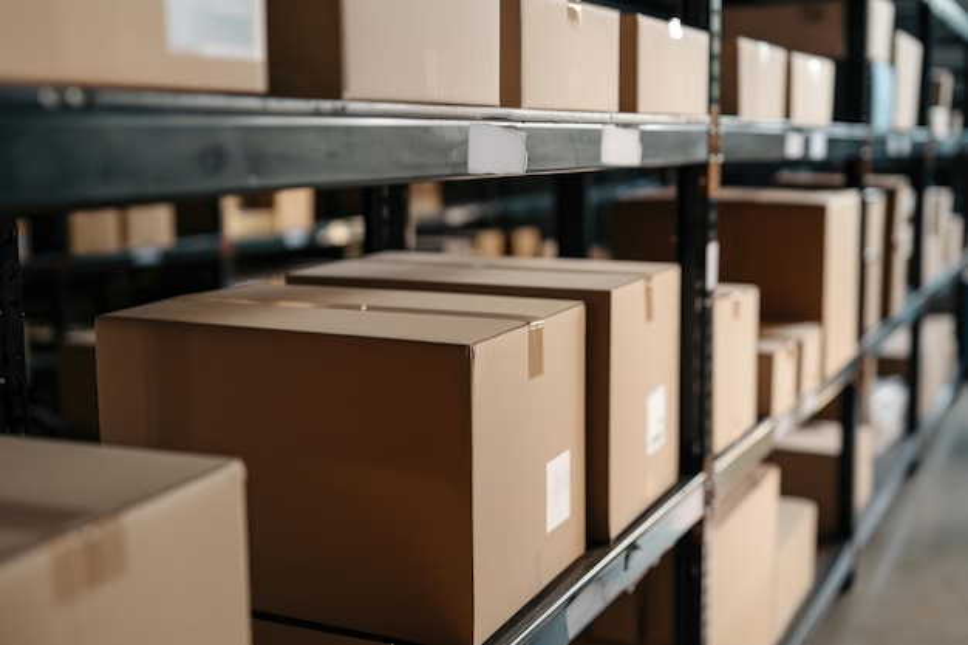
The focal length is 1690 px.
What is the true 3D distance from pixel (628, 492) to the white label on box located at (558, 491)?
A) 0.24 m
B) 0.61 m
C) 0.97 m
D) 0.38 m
A) 0.24 m

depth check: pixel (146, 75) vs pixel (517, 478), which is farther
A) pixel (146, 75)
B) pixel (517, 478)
B) pixel (517, 478)

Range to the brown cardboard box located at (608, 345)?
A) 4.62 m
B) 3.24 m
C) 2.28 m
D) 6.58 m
C) 2.28 m

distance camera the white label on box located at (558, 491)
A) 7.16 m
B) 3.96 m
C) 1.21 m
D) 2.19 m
D) 2.19 m

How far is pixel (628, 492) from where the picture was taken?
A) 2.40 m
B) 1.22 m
A) 2.40 m

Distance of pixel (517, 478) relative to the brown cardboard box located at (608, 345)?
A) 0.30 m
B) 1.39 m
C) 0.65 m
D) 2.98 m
A) 0.30 m

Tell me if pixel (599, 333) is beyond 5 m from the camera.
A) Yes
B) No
B) No

